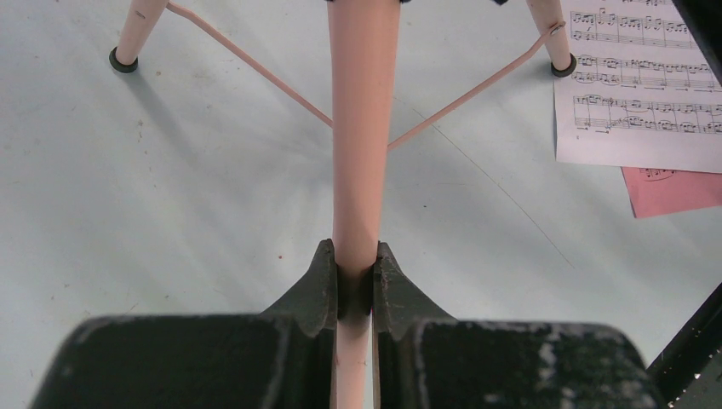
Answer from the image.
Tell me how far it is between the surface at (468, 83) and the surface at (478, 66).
1.8 cm
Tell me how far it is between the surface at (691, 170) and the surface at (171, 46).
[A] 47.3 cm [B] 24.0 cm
A
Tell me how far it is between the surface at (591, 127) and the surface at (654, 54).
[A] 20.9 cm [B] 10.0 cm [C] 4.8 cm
B
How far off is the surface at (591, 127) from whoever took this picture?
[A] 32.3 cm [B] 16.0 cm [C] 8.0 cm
A
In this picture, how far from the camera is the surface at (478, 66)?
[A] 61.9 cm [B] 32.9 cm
B
